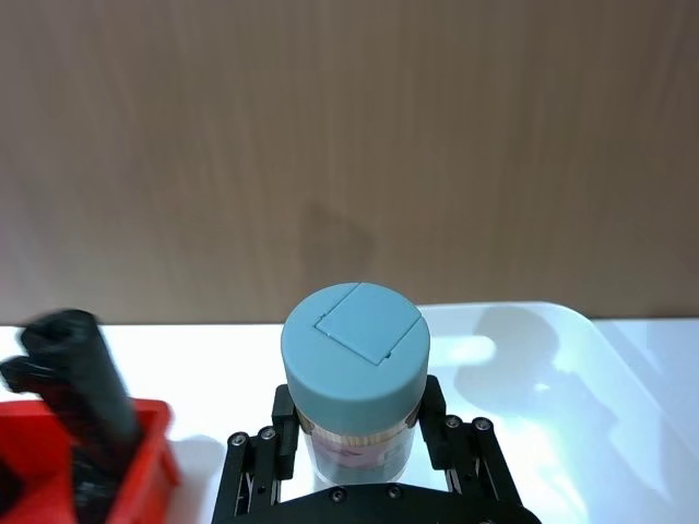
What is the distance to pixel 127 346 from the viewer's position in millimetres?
482

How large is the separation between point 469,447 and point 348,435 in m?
0.039

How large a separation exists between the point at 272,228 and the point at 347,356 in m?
0.321

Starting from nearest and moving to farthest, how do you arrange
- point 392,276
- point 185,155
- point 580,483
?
point 580,483
point 185,155
point 392,276

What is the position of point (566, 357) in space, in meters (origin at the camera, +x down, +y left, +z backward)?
(0.073, -0.169, -0.330)

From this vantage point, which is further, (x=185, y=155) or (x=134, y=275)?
(x=134, y=275)

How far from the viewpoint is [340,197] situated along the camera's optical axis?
41.1cm

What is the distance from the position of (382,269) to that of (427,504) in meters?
0.352

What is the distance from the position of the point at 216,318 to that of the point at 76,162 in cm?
21.4

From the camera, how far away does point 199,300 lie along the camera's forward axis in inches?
19.16

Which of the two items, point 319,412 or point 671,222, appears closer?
point 319,412

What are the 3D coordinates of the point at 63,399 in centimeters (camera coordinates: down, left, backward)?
(7.8, 16.1, -24.2)

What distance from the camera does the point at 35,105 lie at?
14.64 inches

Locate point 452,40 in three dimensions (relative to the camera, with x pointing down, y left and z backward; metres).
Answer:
(-0.174, -0.083, -0.334)

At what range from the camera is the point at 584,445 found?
1.039 ft

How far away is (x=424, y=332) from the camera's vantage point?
135 millimetres

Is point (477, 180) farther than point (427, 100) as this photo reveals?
Yes

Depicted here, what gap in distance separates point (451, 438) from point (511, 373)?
244 mm

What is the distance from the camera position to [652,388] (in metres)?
0.402

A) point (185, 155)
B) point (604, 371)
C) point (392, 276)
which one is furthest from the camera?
point (392, 276)

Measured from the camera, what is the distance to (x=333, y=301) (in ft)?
0.464

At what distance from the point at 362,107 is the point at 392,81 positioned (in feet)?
0.107

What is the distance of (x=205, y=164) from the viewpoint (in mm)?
397
